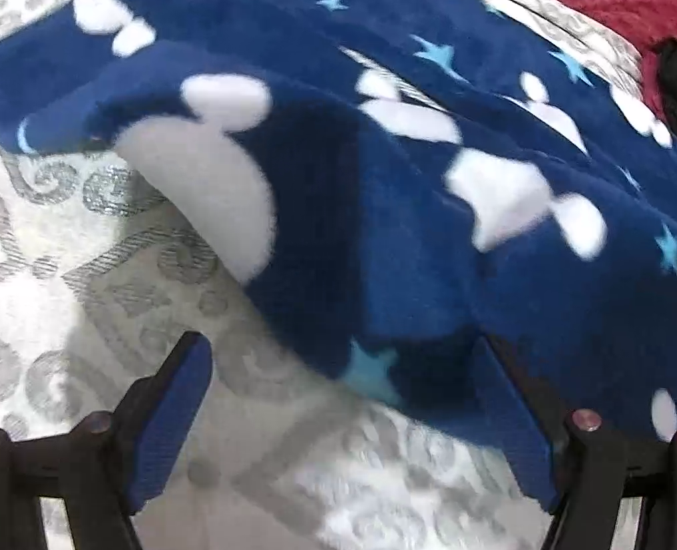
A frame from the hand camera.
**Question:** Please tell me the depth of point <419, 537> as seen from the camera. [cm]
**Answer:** 12.0 cm

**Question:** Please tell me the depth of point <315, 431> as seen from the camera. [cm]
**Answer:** 13.2 cm

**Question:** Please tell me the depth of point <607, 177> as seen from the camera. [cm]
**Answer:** 24.6 cm

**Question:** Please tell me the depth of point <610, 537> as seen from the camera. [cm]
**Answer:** 4.5 cm

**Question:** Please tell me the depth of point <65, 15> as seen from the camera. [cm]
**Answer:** 16.7 cm

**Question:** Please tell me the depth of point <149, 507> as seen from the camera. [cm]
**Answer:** 10.7 cm

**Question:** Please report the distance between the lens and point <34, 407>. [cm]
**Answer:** 10.8 cm

